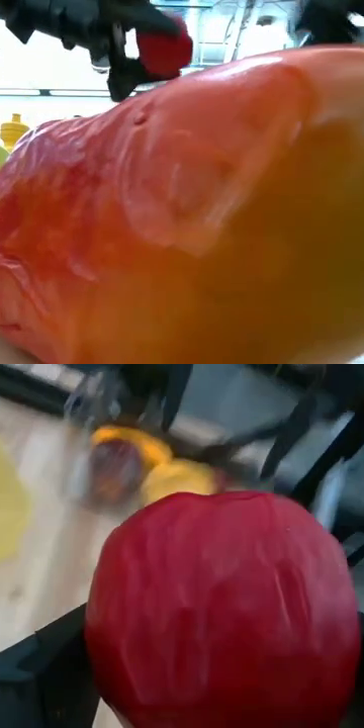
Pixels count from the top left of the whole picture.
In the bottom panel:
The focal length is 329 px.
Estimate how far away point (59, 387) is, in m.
0.546
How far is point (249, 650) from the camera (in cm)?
6.3
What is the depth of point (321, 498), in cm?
60.0
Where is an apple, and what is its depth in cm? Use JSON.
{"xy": [223, 610], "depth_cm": 6.4}
